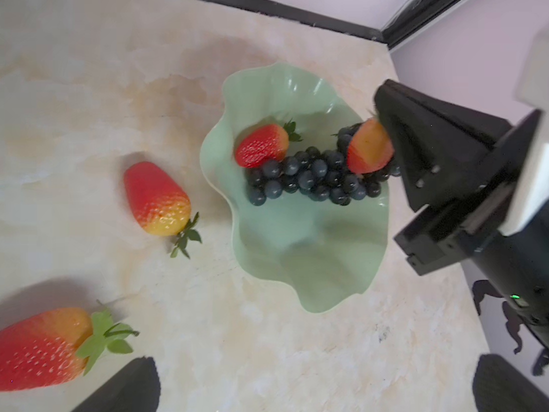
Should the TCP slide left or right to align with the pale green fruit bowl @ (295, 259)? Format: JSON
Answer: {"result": "left"}
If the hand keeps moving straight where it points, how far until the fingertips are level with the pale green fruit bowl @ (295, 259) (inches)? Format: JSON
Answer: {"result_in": 8.5}
